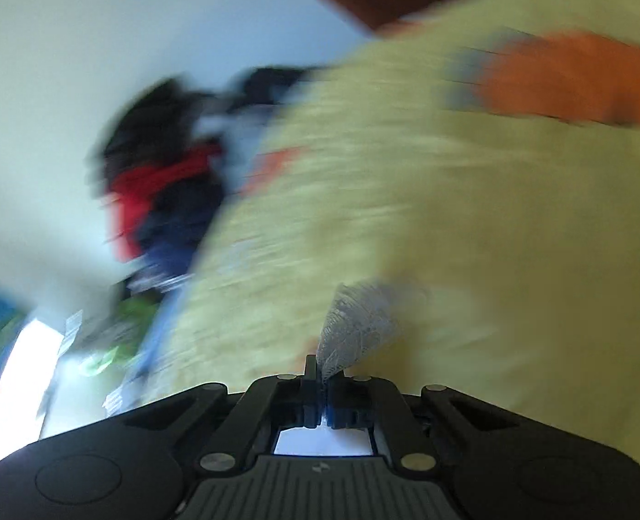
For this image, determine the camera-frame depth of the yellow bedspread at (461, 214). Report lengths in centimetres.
The camera is 20.0 cm from the yellow bedspread at (461, 214).
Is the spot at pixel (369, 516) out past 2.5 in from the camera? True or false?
false
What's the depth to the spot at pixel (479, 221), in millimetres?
Approximately 186 mm.
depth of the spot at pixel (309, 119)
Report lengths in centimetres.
Close to 56.4 cm.
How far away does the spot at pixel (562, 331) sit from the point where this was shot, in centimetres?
12.0 cm from the camera.
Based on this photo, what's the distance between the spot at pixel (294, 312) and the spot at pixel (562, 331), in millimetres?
~235 mm
